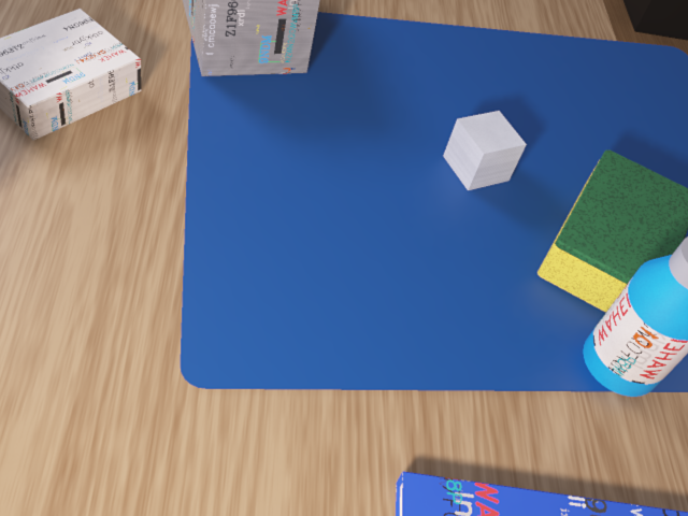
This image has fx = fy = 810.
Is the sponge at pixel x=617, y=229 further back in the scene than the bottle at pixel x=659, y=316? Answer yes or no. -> Yes.
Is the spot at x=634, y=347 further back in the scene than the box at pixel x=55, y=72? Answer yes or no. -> No.
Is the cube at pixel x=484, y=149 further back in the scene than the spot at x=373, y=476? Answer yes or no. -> Yes.
